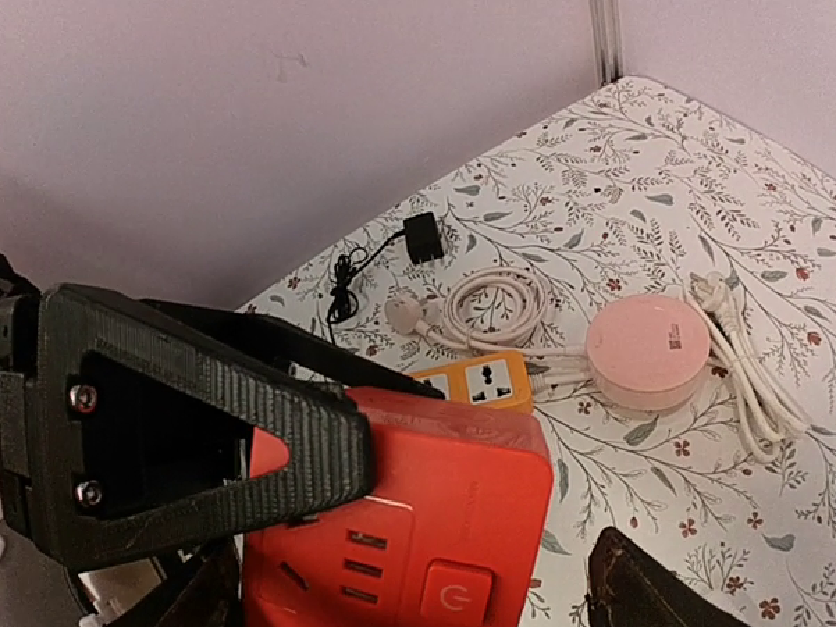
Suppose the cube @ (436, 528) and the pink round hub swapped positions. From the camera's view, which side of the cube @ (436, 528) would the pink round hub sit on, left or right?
left

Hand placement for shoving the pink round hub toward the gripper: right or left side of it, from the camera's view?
right

